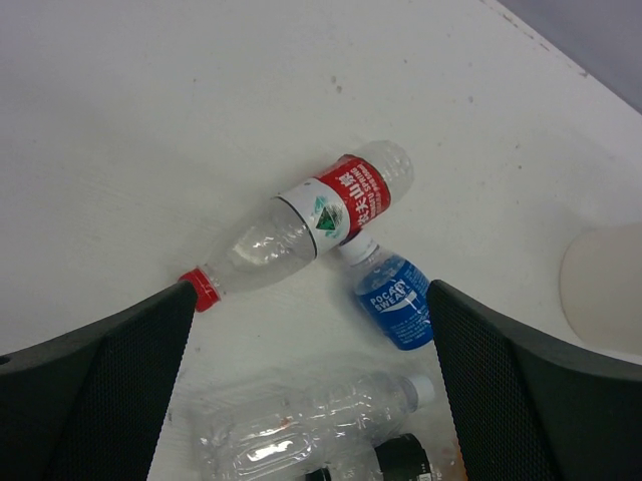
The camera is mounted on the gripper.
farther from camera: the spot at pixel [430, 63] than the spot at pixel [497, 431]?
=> yes
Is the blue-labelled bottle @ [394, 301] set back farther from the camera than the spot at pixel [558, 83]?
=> no
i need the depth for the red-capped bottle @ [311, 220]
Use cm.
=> 31 cm, roughly.
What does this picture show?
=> Several plastic bottles lie on a pale surface, with your two dark gripper fingers reaching in from the lower corners and a white rounded object at the right edge.
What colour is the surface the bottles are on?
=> White or light grey
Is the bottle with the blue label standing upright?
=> No, the bottle with the blue label is lying on its side.
